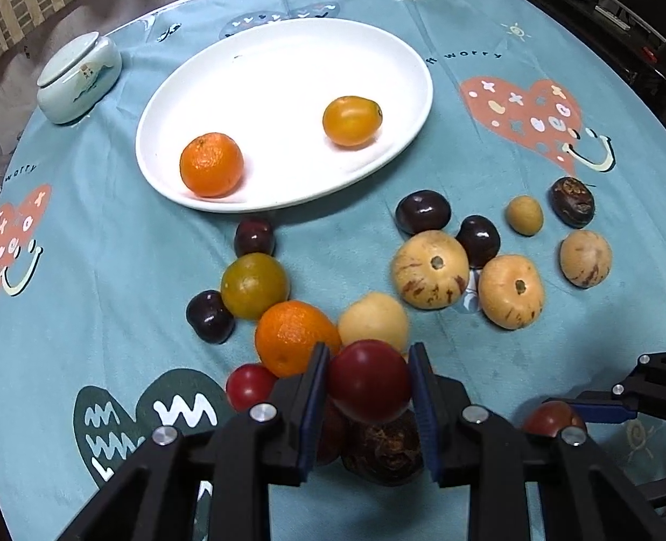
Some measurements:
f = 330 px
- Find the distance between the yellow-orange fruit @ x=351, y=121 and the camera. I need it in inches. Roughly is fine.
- 8 inches
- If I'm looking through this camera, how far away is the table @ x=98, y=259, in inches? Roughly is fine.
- 9 inches
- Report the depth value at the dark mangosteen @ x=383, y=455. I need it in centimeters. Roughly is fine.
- 14 centimeters
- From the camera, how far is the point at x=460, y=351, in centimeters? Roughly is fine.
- 18 centimeters
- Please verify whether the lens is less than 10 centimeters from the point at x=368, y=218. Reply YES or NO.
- NO
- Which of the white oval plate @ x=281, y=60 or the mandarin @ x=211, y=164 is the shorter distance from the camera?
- the mandarin
